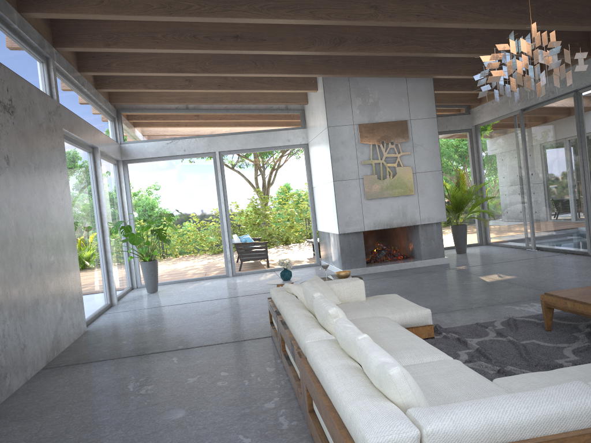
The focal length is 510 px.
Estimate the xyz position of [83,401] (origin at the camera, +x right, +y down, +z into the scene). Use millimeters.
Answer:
(-1647, 1400, 3986)

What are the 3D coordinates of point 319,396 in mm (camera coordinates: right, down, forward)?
(115, 845, 2468)

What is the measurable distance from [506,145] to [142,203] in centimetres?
763

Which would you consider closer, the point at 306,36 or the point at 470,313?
the point at 470,313

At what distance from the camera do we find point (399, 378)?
78.4 inches

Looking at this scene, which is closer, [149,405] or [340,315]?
[340,315]

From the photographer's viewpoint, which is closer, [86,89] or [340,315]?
[340,315]

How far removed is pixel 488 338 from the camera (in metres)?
4.44

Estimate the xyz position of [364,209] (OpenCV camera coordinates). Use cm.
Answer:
(124, -22, 918)

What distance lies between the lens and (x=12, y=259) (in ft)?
15.4

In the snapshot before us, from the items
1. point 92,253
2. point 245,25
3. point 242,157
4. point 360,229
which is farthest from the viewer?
point 242,157

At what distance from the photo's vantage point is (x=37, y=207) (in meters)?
5.45

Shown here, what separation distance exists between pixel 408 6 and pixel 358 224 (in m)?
4.00

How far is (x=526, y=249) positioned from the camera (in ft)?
33.7

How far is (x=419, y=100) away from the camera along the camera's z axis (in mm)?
9298

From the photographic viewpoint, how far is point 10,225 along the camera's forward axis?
4712 millimetres

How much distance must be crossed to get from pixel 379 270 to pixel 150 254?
425 cm

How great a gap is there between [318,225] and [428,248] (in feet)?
8.30

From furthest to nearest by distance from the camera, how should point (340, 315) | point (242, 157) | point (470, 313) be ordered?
point (242, 157) > point (470, 313) > point (340, 315)

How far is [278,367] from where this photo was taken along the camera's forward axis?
4302 millimetres

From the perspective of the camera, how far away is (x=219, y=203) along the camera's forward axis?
10.9 meters

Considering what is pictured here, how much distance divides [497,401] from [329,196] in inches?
304

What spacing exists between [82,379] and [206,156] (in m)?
6.87
